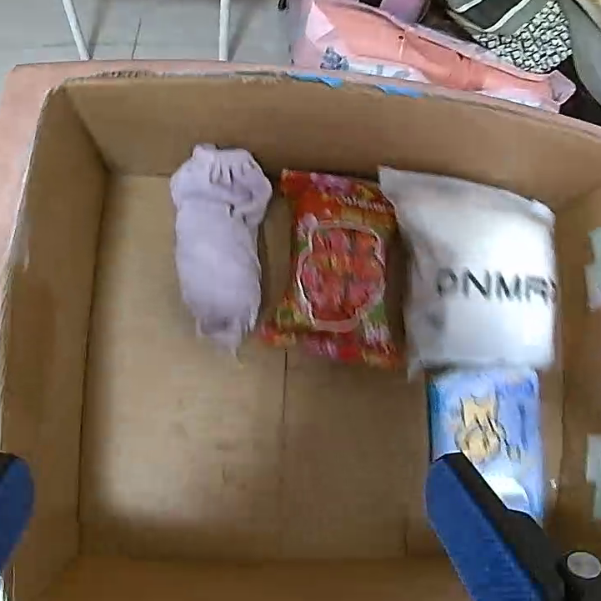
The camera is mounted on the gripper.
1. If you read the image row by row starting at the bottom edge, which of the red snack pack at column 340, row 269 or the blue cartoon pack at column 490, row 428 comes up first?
The blue cartoon pack
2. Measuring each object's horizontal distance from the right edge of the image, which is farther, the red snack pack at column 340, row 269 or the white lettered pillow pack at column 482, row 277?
The red snack pack
